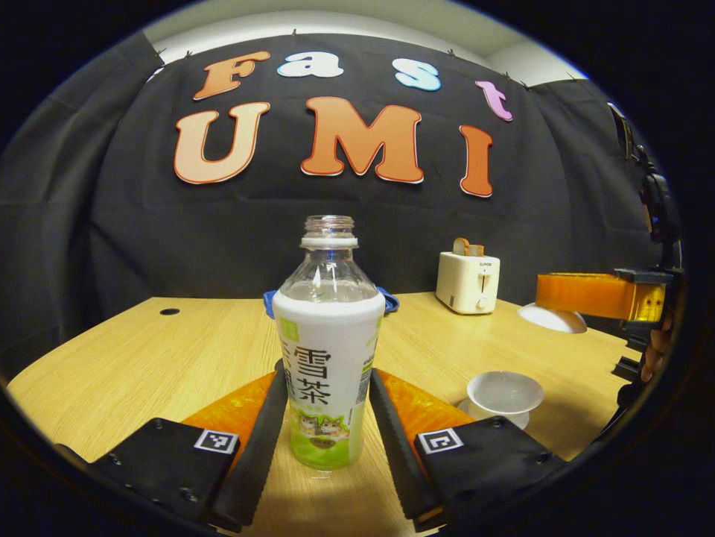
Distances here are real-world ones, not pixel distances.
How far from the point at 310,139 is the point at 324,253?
0.559m

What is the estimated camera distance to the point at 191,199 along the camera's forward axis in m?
0.486

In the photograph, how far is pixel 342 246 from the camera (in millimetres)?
107

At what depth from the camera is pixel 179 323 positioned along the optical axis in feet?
1.334

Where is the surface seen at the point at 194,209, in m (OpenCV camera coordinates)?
(-0.413, -0.179, 0.492)

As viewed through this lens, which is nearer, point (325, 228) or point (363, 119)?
point (325, 228)

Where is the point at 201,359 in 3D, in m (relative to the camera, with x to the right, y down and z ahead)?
(-0.248, 0.170, 0.299)

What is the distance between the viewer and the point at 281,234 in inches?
22.16

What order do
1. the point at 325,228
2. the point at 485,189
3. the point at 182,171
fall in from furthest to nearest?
the point at 485,189 → the point at 182,171 → the point at 325,228

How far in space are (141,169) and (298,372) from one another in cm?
76.1

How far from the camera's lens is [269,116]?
18.97 inches

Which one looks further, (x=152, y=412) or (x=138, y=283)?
(x=138, y=283)

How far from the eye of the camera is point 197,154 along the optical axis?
46.2cm

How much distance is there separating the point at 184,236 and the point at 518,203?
42.33 inches

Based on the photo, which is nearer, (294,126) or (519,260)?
(294,126)

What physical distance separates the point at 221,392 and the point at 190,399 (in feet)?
0.150

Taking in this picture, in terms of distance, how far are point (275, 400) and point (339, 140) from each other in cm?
62.6

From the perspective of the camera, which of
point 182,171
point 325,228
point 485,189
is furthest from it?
point 485,189

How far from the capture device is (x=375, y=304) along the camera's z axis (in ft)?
0.339

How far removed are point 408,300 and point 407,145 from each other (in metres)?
0.504

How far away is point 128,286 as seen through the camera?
46.5 centimetres

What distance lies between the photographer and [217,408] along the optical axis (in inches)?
3.26

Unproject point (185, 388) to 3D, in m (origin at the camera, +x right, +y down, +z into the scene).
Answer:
(-0.221, 0.183, 0.214)
